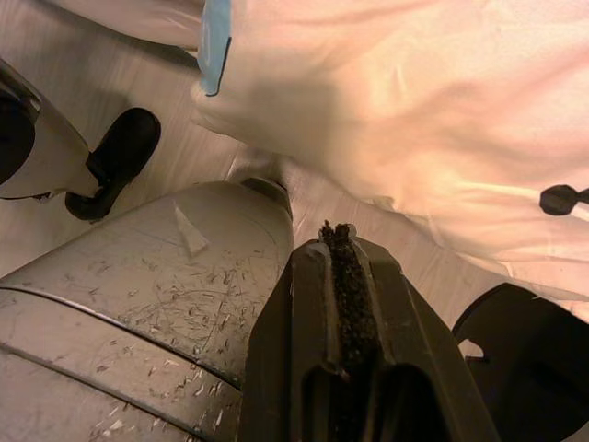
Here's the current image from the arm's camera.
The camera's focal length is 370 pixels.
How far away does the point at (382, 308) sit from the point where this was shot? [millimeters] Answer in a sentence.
From the viewpoint of this photo, the point at (382, 308) is 69 mm away.

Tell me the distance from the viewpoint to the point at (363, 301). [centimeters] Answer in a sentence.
The z-distance from the camera to the point at (363, 301) is 7.0 cm.

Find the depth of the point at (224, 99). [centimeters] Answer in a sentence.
The depth of the point at (224, 99) is 22.7 cm.

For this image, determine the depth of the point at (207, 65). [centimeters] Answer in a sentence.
From where the picture was taken, the point at (207, 65) is about 22.2 cm away.

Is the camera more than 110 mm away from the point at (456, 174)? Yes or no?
Yes

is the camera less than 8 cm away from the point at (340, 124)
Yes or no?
No

